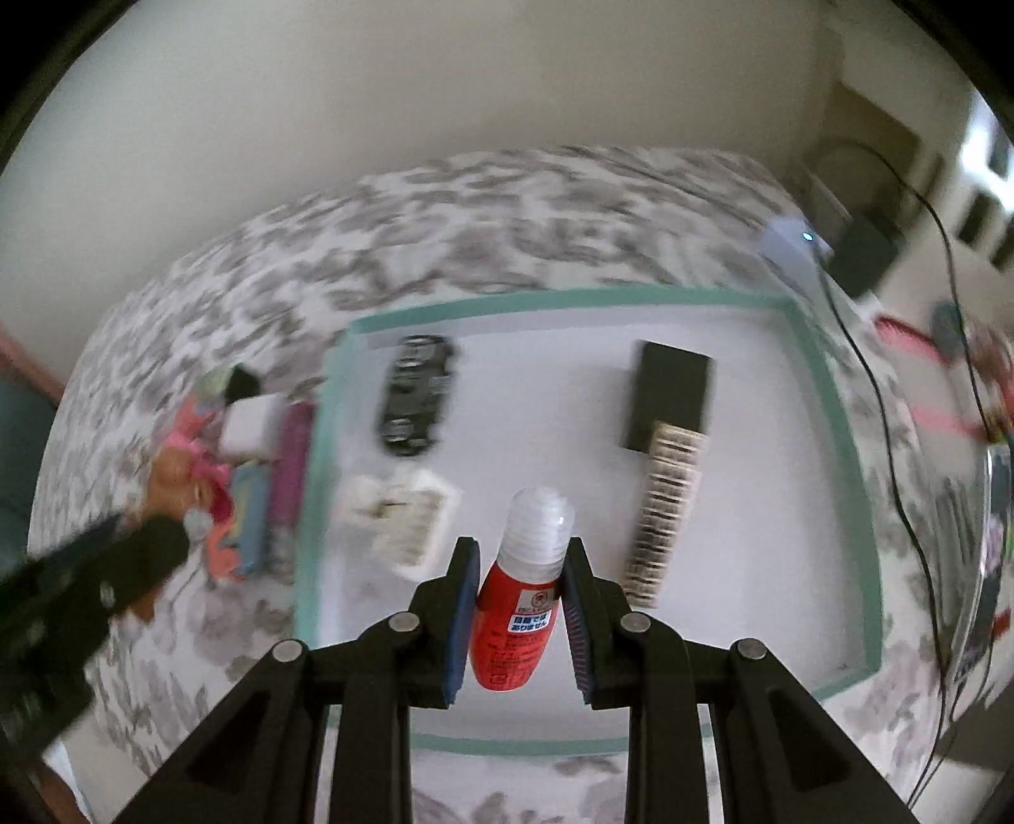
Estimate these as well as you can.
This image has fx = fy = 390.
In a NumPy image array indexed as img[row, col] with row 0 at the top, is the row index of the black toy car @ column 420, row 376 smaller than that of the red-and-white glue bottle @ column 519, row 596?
Yes
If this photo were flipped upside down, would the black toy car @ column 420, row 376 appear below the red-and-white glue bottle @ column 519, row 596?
Yes
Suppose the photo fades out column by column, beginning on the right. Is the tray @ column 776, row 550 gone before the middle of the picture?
Yes
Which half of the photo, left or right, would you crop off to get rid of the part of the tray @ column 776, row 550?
Right
